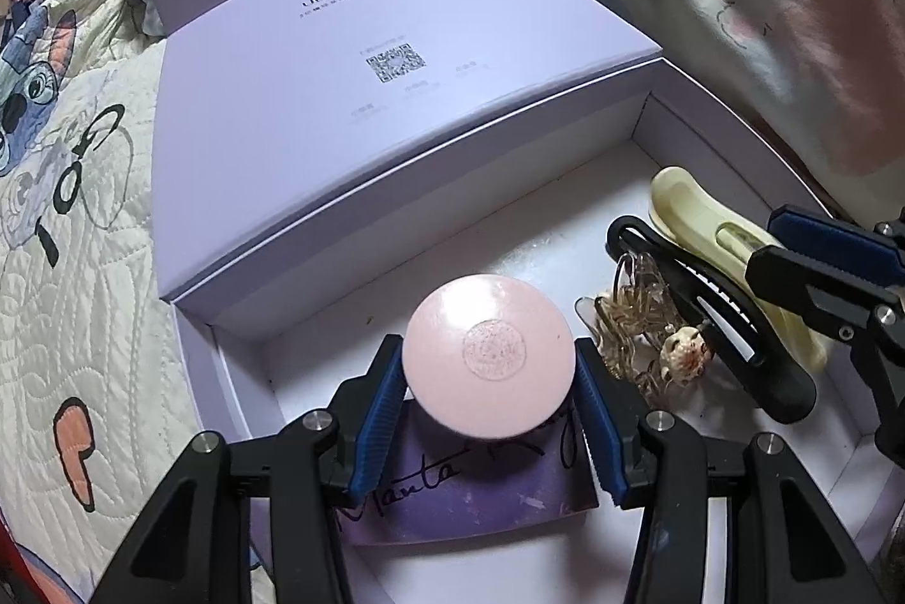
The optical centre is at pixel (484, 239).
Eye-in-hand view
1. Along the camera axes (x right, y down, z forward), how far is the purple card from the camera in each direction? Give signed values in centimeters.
0.1, 8.0, 10.6
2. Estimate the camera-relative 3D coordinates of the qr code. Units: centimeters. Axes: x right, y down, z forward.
-3.5, -7.0, 13.8
